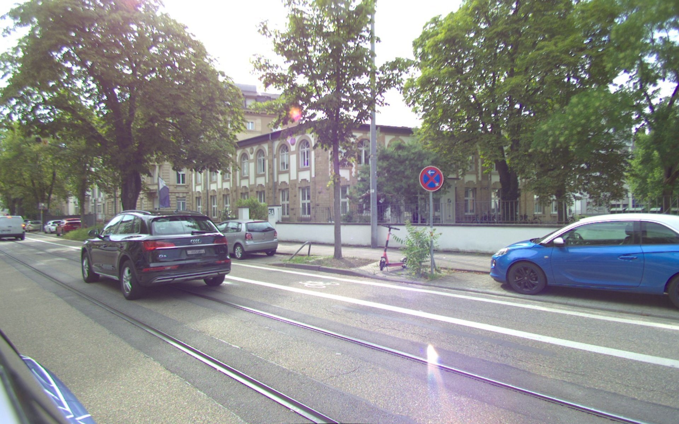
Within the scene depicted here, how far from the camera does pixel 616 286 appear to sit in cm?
585

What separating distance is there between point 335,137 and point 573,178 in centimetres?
1537

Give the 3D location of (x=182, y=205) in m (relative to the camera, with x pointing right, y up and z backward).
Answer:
(-20.48, 0.76, -47.61)

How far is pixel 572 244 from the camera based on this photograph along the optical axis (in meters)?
6.31

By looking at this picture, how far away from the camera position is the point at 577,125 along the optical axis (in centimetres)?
1487

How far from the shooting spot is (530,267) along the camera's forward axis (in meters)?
6.68

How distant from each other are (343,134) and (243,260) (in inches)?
226

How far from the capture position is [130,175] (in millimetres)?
22803

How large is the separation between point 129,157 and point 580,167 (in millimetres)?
26251

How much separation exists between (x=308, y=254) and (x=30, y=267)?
9180 millimetres

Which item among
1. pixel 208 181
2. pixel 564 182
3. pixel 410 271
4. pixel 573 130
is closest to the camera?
pixel 410 271

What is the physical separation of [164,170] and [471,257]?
146ft

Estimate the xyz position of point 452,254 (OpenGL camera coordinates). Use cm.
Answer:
(407, -147, -1213)

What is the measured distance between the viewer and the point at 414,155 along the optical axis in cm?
1987

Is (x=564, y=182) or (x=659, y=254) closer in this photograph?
(x=659, y=254)

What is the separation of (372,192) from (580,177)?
9580 mm

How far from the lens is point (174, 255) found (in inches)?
212

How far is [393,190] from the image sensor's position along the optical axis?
65.0 ft

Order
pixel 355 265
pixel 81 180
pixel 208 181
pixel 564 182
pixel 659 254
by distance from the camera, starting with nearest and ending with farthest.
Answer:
1. pixel 659 254
2. pixel 355 265
3. pixel 564 182
4. pixel 81 180
5. pixel 208 181

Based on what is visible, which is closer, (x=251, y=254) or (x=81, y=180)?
(x=251, y=254)

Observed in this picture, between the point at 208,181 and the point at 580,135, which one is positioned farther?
the point at 208,181

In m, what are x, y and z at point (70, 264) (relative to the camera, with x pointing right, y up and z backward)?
(-9.09, -1.80, -12.16)

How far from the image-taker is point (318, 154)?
25.4 meters
